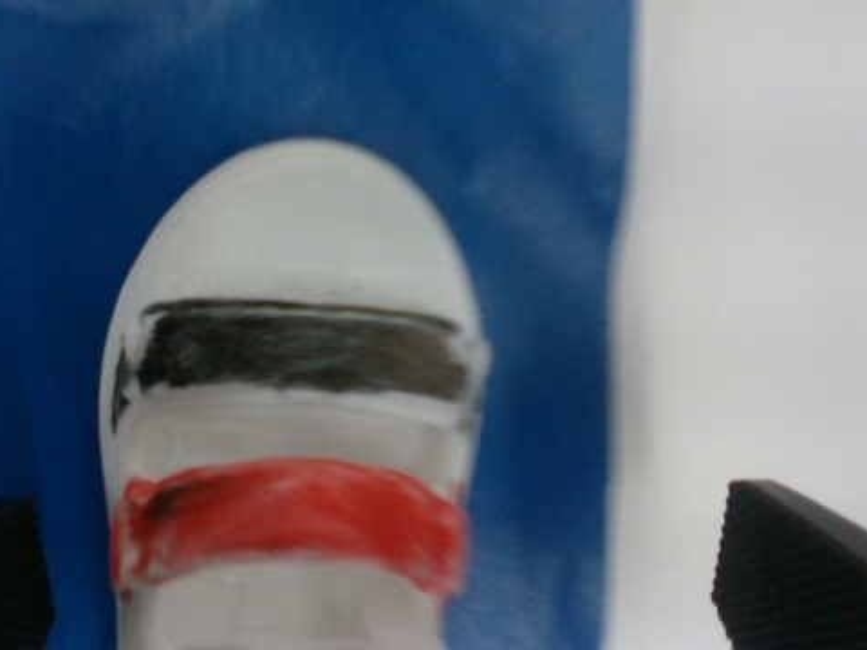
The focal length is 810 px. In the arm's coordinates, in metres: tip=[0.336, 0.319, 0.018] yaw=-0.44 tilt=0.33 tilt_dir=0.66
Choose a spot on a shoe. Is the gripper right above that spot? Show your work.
Shoe: pixel (293, 434)
Where the gripper would land: (403, 549)
Gap right in the image ≈ -0.016 m
Gap up in the image ≈ 0.017 m
Image right, in the arm's axes = (cos(yaw), sin(yaw)) = (cos(-0.44), sin(-0.44)) = (0.905, -0.426)
Image up, in the arm's axes = (-sin(yaw), cos(yaw)) = (0.426, 0.905)
Move = gap right × image right + gap up × image up = -0.016 × (0.905, -0.426) + 0.017 × (0.426, 0.905) = (-0.007, 0.022) m
New position = tip + move = (0.336, 0.319) + (-0.007, 0.022) = (0.329, 0.341) m
Distance to move = √((-0.007)² + 0.022²) = 0.023 m
Lined up (within 0.02 m)? 0.023 ≥ 0.02, so no
